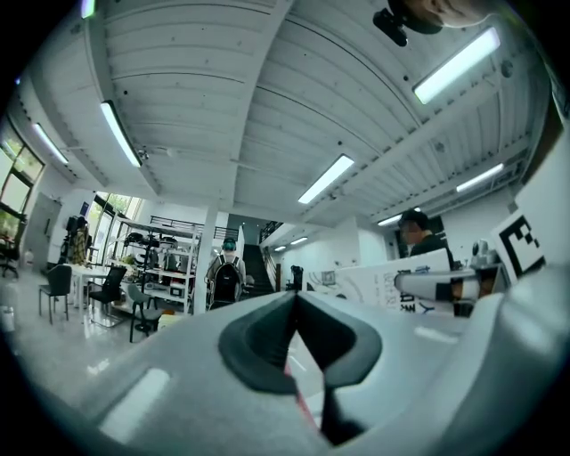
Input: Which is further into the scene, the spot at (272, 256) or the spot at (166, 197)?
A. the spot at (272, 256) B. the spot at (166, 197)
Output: A
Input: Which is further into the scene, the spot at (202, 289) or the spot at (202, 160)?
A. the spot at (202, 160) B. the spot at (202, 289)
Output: B
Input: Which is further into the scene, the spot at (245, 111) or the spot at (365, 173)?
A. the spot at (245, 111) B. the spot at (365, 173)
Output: B
